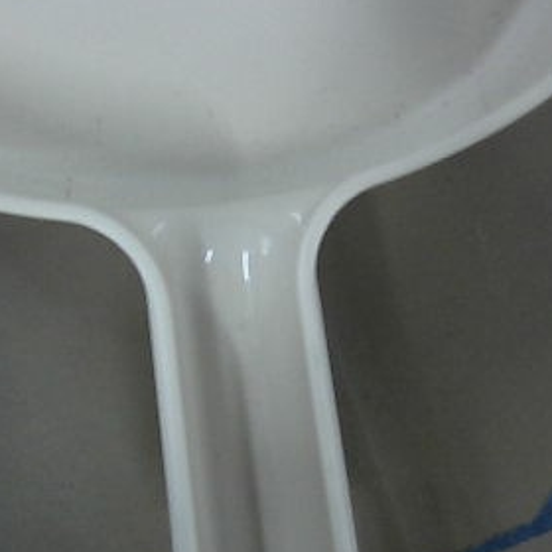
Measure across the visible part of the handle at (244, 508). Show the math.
Physical span ≈ 2.9 cm
Opposite edges: (171, 517), (347, 497)
Apparent span = √((347 − 171)² + (517 − 497)²) = 177 px
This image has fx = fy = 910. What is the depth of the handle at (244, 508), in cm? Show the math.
Distance from the camera = focal length × physical span ÷ apparent span = 910 × 2.9 ÷ 177 = 14.9 cm
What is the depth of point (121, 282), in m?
0.224
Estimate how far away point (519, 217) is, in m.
0.230
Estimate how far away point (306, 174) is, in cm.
22.0
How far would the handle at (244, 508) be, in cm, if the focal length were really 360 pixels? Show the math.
Distance from the camera = focal length × physical span ÷ apparent span = 360 × 2.9 ÷ 177 = 5.9 cm
